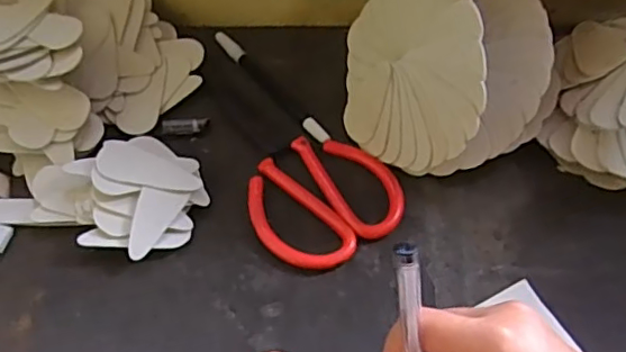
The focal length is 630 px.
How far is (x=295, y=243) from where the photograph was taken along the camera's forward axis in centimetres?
40.8

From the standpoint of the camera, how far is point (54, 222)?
40.6 cm

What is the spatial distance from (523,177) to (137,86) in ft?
0.95

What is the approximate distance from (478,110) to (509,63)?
63 mm

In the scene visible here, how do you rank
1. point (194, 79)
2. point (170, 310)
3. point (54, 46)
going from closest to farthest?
1. point (170, 310)
2. point (54, 46)
3. point (194, 79)

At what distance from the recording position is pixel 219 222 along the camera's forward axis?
0.41 meters

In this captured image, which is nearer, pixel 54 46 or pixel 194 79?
pixel 54 46

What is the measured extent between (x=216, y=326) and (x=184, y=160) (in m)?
0.12

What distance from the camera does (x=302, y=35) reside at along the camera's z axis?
535 mm

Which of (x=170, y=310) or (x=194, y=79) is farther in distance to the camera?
(x=194, y=79)

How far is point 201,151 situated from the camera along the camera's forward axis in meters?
0.45

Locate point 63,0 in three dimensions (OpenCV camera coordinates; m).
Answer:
(-0.188, -0.131, 0.460)

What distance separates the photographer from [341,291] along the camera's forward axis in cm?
39.1

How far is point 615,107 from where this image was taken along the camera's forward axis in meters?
0.42

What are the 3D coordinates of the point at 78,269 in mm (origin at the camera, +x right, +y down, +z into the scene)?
(-153, 60, 392)

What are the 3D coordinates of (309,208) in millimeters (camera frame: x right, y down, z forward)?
(-4, 22, 422)

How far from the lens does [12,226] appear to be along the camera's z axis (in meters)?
0.41

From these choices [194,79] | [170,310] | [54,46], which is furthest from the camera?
[194,79]

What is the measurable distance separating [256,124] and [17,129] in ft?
0.56

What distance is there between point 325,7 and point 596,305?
0.30 m

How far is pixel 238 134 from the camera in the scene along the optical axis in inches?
18.29

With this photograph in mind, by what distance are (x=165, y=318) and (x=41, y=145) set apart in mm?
158
